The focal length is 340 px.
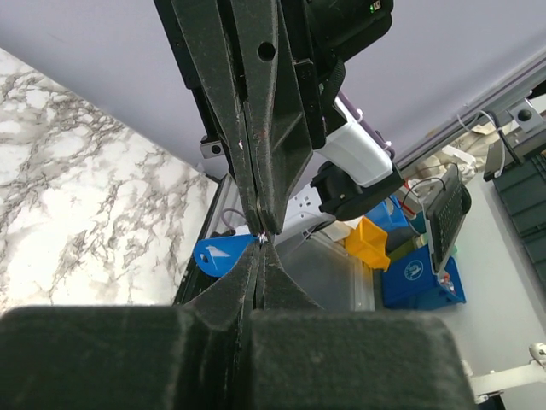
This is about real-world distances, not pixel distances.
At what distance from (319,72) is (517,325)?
7.823ft

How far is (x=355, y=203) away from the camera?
20.45 inches

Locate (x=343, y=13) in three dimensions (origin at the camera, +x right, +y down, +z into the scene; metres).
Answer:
(0.049, -0.140, 0.237)

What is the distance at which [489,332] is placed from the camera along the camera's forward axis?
2110 millimetres

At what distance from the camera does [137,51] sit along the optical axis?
2.364ft

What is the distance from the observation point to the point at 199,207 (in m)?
0.832

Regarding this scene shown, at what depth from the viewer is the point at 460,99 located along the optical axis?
2.298ft

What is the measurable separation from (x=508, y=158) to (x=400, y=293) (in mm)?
2045

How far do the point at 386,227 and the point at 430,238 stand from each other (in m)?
0.529

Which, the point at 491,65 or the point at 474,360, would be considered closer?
the point at 491,65

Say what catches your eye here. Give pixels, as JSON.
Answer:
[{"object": "keyring", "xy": [223, 254]}]

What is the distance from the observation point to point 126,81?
0.770 m

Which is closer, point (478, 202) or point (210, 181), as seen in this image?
point (210, 181)

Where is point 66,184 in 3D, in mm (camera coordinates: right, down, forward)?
(-411, -48, 652)

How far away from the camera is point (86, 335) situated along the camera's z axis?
0.104ft

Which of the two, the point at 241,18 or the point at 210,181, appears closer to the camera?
the point at 241,18

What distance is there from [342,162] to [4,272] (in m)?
0.545

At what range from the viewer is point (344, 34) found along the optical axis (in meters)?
0.251
